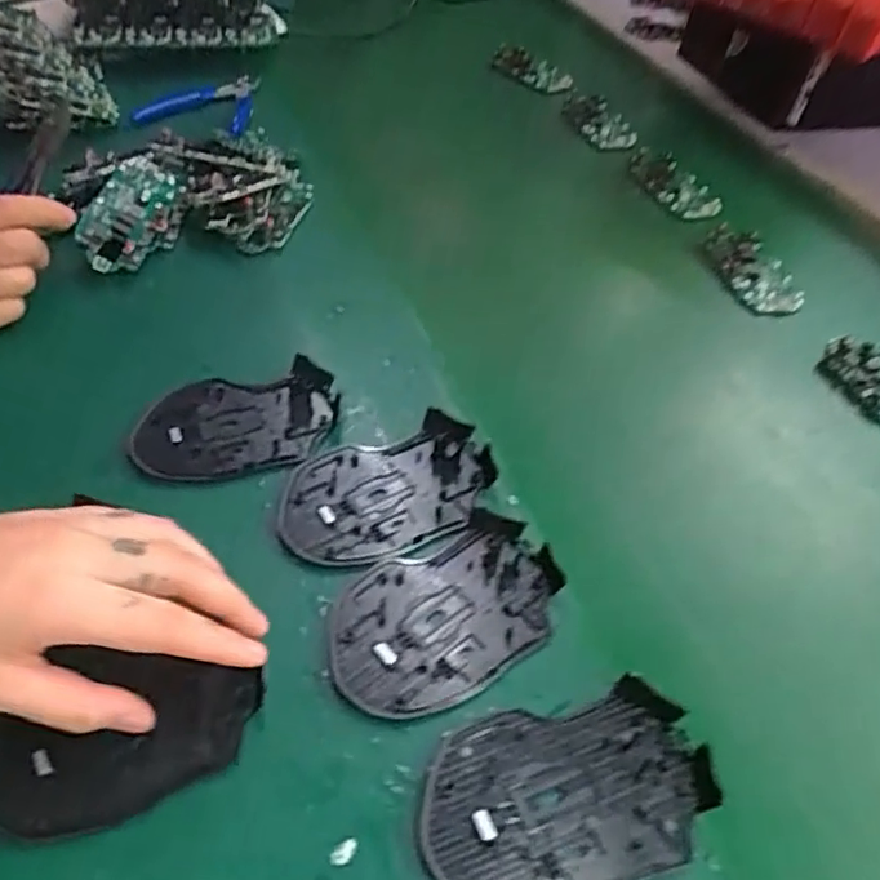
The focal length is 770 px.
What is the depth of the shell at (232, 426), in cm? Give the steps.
Endpoints: (128, 454), (338, 398)
Actual size ≈ 12.3 cm
Size in pixels = √((338 - 128)² + (454 - 398)²) = 217 px
Distance from the camera = focal length × actual size / size in pixels = 770 × 12.3 / 217 = 43.6 cm
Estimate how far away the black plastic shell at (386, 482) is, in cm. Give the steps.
Endpoints: (278, 539), (490, 450)
Actual size ≈ 12.0 cm
Size in pixels = √((490 - 278)² + (539 - 450)²) = 230 px
Distance from the camera = focal length × actual size / size in pixels = 770 × 12.0 / 230 = 40.2 cm
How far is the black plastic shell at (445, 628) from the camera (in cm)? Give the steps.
Endpoints: (333, 687), (559, 566)
Actual size ≈ 11.9 cm
Size in pixels = √((559 - 333)² + (687 - 566)²) = 256 px
Distance from the camera = focal length × actual size / size in pixels = 770 × 11.9 / 256 = 35.8 cm
